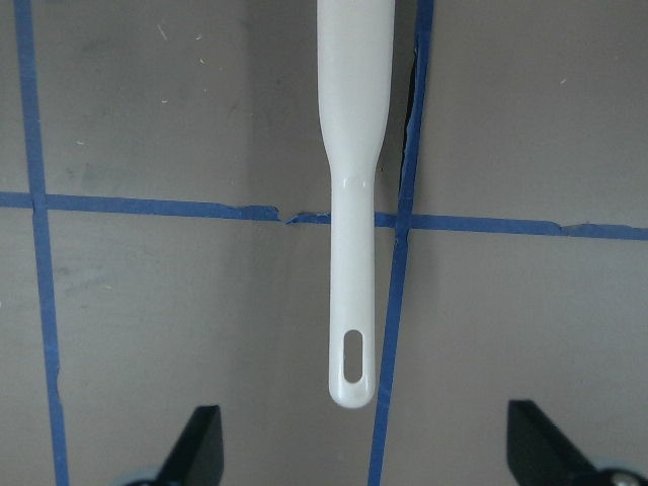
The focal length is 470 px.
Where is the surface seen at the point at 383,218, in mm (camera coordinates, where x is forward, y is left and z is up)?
(313, -39, 18)

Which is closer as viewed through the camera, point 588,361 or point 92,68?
point 92,68

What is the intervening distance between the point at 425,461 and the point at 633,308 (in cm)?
19.1

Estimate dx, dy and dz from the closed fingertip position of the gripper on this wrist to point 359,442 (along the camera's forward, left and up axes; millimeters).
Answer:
(197, -14, -93)

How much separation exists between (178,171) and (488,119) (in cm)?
20.0

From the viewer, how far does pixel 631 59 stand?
0.293 metres

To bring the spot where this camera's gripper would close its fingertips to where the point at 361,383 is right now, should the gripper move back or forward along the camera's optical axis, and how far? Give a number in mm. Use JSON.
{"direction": "forward", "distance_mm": 83}

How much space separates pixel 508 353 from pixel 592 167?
14.2 cm

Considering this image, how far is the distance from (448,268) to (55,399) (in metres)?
0.295

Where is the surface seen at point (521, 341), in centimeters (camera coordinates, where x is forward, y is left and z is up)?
(34.1, -14.3, -7.1)

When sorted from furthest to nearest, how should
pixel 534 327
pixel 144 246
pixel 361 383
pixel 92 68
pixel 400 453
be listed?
pixel 400 453, pixel 534 327, pixel 144 246, pixel 92 68, pixel 361 383

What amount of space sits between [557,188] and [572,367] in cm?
13.6

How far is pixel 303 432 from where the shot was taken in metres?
0.353

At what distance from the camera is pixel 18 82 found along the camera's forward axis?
282 millimetres

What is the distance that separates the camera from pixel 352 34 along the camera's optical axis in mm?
234

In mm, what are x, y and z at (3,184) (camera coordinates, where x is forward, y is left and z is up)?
(297, 204, 38)

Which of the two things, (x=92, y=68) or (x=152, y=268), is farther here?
(x=152, y=268)

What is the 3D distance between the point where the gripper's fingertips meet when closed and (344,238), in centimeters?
10.5

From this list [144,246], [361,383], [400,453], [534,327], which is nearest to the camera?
[361,383]

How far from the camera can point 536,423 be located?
0.127m

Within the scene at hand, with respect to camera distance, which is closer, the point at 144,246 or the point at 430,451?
the point at 144,246

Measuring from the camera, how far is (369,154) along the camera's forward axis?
24.4 cm

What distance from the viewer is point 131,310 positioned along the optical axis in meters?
0.322

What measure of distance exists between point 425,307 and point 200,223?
164 millimetres

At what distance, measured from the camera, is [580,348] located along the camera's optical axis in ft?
1.130

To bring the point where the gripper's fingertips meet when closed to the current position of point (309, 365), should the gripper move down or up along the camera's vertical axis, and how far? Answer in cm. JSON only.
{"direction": "down", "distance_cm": 2.9}

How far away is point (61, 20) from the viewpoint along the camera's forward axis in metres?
0.274
